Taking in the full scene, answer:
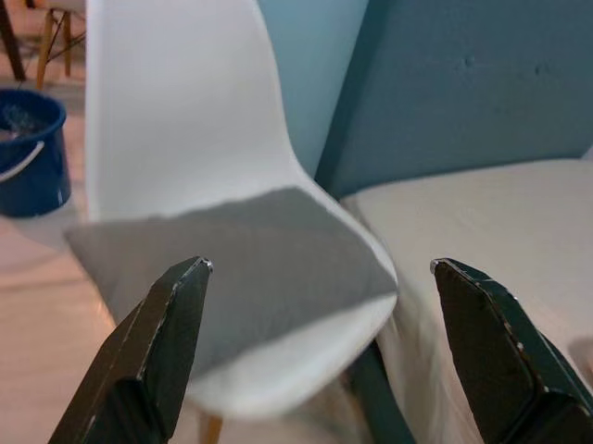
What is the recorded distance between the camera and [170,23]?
0.54 metres

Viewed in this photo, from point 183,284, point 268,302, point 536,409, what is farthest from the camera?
point 268,302

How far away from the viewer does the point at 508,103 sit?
85.8 centimetres

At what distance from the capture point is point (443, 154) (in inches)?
35.72

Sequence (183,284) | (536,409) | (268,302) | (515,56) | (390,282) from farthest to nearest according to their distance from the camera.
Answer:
(515,56)
(390,282)
(268,302)
(183,284)
(536,409)

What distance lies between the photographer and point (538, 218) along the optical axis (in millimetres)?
862

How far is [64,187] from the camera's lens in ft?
3.66

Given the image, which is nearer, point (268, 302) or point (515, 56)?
point (268, 302)

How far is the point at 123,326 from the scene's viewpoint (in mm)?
77

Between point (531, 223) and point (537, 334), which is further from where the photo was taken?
point (531, 223)

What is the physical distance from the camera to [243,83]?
628 mm

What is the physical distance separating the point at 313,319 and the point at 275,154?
0.36 meters

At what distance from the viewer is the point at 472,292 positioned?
0.293 feet

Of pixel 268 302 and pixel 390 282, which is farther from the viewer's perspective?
pixel 390 282

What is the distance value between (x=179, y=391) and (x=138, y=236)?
1.531ft

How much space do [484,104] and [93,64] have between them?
0.77m

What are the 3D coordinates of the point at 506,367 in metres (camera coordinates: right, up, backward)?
(0.041, -0.029, -0.074)

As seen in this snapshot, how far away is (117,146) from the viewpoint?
522 millimetres

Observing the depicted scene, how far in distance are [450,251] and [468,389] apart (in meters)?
0.70

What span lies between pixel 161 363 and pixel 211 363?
0.36m

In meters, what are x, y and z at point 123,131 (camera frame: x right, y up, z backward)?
(-0.244, 0.125, -0.525)

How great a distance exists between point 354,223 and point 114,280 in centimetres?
40.1

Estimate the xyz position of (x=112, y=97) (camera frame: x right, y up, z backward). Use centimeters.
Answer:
(-25.0, 16.6, -50.5)
